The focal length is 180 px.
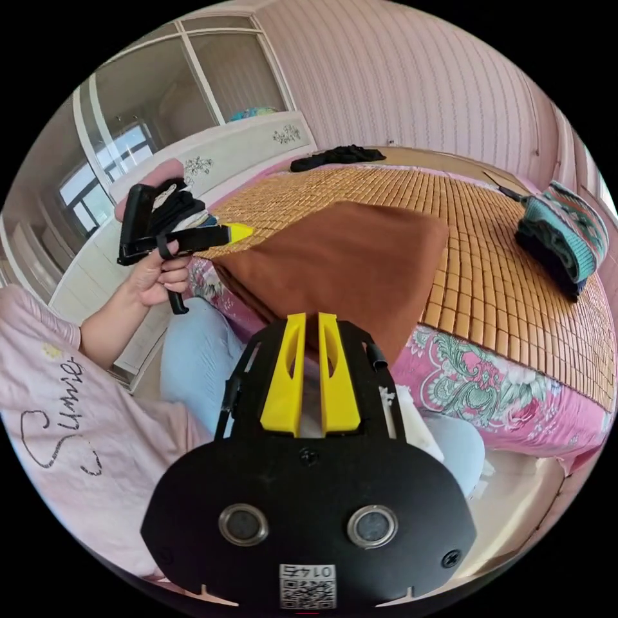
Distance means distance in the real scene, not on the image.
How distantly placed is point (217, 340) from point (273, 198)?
73.1 cm

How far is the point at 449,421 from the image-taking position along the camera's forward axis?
0.202 meters

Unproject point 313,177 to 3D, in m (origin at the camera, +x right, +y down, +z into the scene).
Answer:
(0.012, -0.810, 0.888)

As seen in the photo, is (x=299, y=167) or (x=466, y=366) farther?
(x=299, y=167)

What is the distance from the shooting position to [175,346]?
430mm

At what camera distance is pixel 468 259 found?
1.009ft

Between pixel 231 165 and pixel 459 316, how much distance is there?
174.4cm

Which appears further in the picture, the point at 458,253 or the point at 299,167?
the point at 299,167

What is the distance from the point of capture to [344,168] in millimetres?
864

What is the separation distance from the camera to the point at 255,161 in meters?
1.228

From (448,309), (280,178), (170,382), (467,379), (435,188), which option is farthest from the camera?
(280,178)

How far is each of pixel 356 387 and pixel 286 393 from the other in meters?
0.029

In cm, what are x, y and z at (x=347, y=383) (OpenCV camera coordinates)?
(1.5, 2.9, 7.1)

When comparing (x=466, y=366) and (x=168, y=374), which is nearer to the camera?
(x=466, y=366)

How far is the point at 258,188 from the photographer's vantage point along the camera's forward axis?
1.038m

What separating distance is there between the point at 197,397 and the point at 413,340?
1.663 feet

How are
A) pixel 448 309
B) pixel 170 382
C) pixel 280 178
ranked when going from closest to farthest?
pixel 448 309
pixel 170 382
pixel 280 178

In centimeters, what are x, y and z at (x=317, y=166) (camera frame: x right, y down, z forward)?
(3.9, -108.7, 106.5)

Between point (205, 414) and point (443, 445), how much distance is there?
514mm

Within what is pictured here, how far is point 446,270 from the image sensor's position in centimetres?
31.1

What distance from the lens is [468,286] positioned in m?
0.274

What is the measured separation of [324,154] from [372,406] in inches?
62.91

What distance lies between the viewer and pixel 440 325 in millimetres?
255
